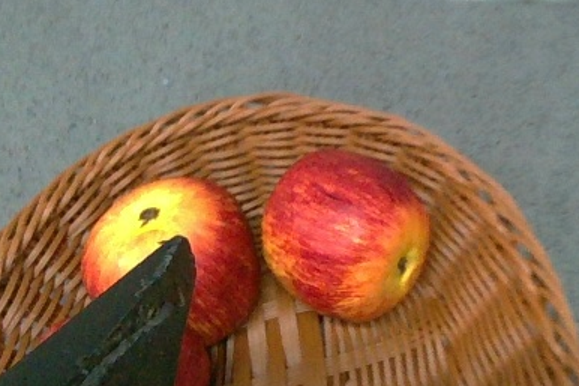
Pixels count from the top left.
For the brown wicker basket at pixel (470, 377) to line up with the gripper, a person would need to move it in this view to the left.
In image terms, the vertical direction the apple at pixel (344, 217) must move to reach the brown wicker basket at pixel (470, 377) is down.
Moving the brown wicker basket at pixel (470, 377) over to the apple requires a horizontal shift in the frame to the left.
